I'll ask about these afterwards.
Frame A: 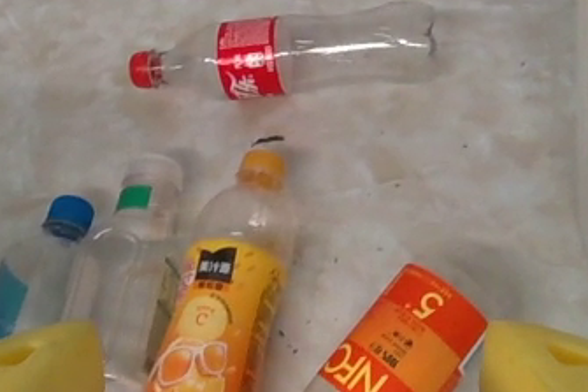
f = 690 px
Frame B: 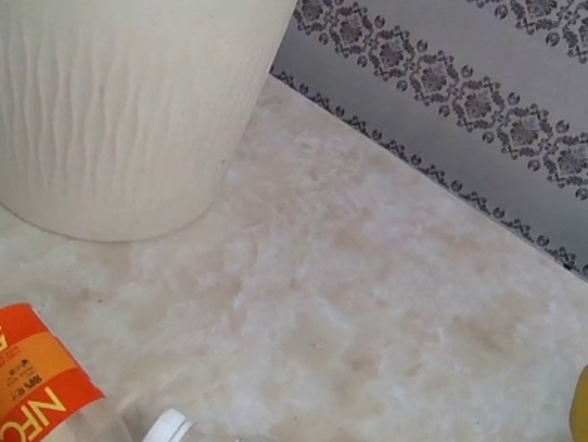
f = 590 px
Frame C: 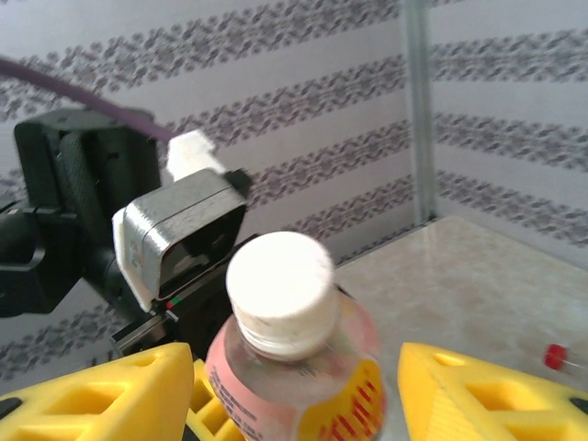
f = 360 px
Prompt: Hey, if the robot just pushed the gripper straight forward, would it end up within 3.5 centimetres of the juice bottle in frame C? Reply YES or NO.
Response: YES

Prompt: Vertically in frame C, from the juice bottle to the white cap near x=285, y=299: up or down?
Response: up

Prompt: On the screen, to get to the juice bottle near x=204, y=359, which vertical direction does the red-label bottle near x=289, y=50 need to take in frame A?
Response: down

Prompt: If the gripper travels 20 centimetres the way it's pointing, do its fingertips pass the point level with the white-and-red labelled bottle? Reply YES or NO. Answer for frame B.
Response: YES

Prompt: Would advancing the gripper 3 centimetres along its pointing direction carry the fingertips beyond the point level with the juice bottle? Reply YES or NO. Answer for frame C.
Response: YES

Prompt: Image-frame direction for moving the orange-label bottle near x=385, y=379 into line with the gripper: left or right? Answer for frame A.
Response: left

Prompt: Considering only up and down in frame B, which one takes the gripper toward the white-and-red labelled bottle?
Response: down

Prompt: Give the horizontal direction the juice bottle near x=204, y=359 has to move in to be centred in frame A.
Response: right

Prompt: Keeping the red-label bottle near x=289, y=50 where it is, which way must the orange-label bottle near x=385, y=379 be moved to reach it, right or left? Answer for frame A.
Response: left

